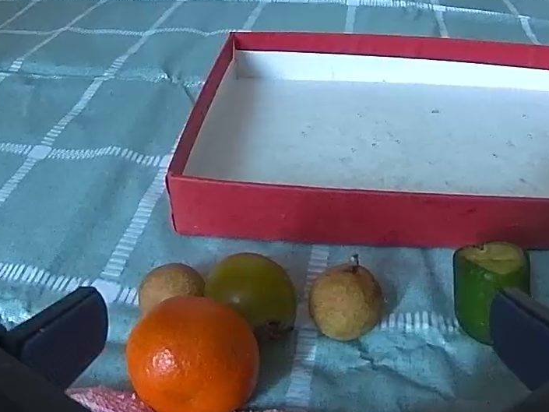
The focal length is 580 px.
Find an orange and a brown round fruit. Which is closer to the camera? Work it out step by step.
Orange: pixel (191, 356), depth ≈ 16.7 cm
Brown round fruit: pixel (179, 275), depth ≈ 21.8 cm
Compare the depths: 16.7 < 21.8
Closer to the camera: orange
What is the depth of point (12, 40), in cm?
50.2
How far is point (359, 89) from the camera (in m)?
0.403
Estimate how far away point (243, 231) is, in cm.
26.5
